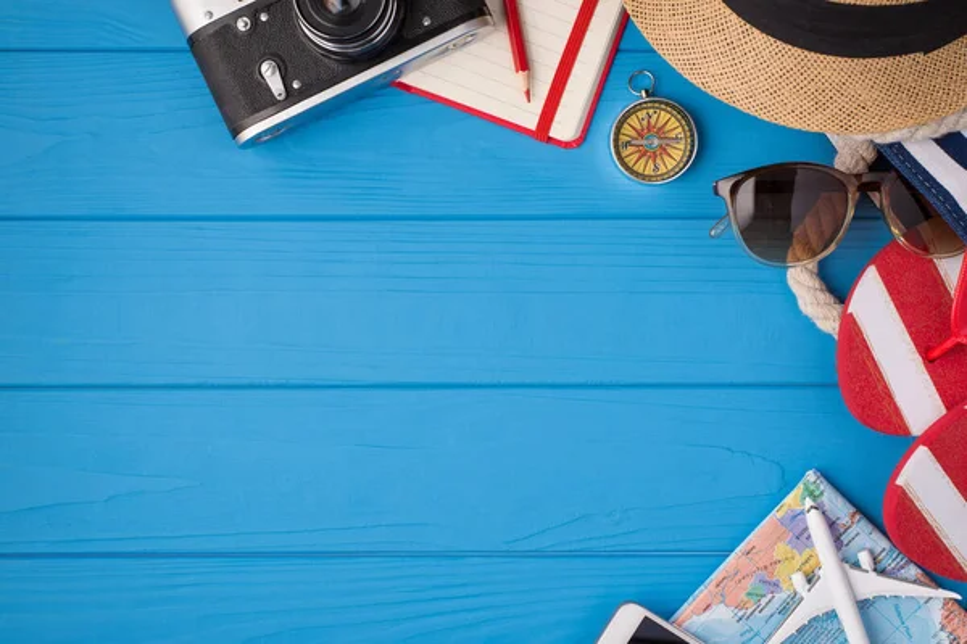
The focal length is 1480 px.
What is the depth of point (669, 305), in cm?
79.2
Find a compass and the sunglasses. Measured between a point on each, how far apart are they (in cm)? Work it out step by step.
Compass: pixel (653, 137), depth ~ 78.0 cm
Sunglasses: pixel (822, 211), depth ~ 75.7 cm
Difference in the image plane ~ 9.3 cm
Depth difference = 78.0 - 75.7 = 2.3 cm
Total distance = sqrt(difference in the image plane**2 + depth difference**2) = sqrt(9.3**2 + 2.3**2) = 9.6 cm
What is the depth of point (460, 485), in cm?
79.5
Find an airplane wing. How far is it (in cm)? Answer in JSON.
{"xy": [890, 586], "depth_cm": 77.1}
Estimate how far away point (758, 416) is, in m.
0.792
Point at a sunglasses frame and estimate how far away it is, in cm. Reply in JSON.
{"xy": [854, 194], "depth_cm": 75.5}
